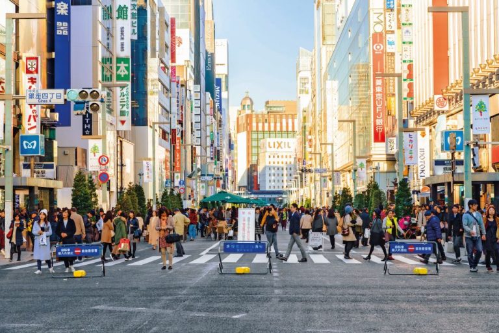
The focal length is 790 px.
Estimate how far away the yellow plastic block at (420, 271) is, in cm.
1843.8
